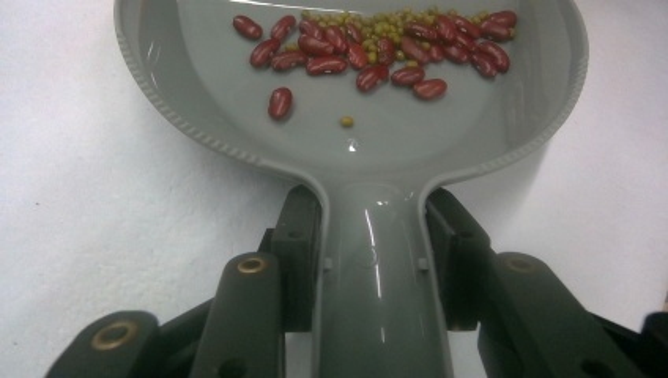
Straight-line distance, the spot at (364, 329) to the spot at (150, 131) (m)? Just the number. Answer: 0.110
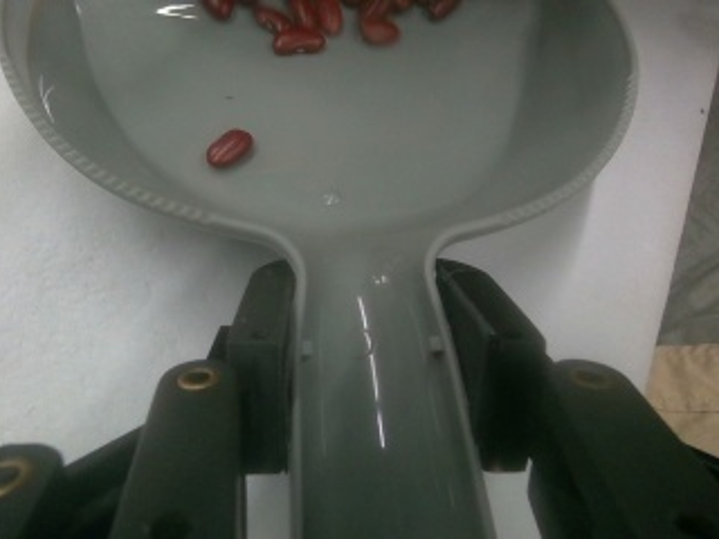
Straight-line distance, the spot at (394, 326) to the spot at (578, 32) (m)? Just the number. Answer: 0.141
